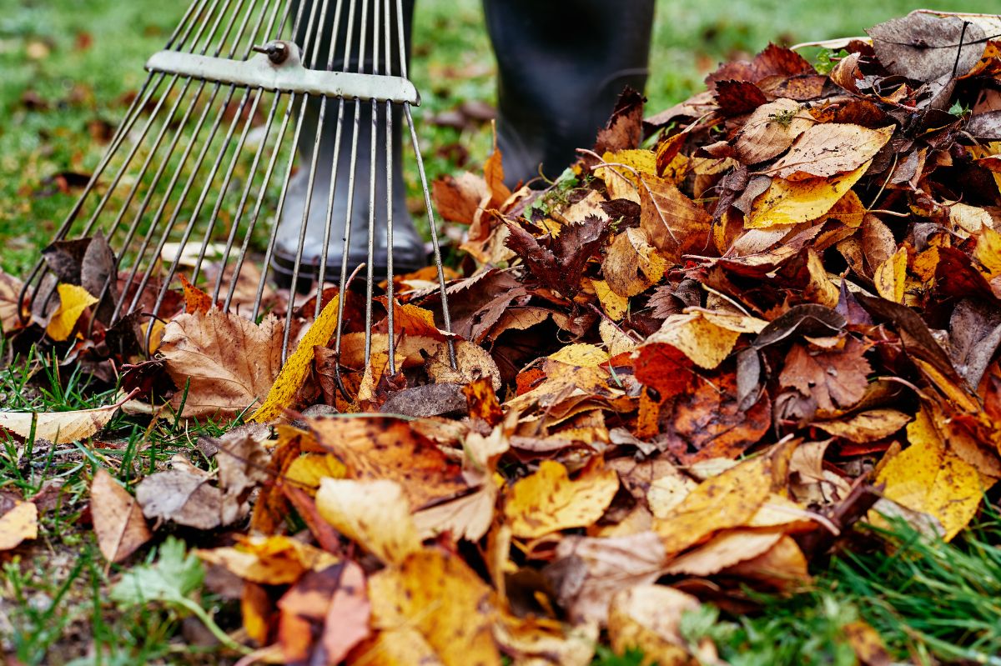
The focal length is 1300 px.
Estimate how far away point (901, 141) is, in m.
0.875
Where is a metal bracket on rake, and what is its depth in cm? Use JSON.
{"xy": [284, 74], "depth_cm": 96.9}
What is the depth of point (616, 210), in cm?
93.0
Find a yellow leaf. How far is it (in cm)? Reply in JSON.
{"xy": [269, 559], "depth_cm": 68.4}
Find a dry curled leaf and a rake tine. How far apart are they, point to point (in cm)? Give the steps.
Dry curled leaf: pixel (221, 361), depth ≈ 89.9 cm
Rake tine: pixel (434, 234), depth ≈ 88.0 cm
Offset across the image ≈ 17.1 cm
Depth offset = 89.9 − 88.0 = 1.9 cm
Straight-line distance = √(offset across the image² + depth offset²) = √(17.1² + 1.9²) = 17.2 cm
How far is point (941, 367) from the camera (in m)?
0.761
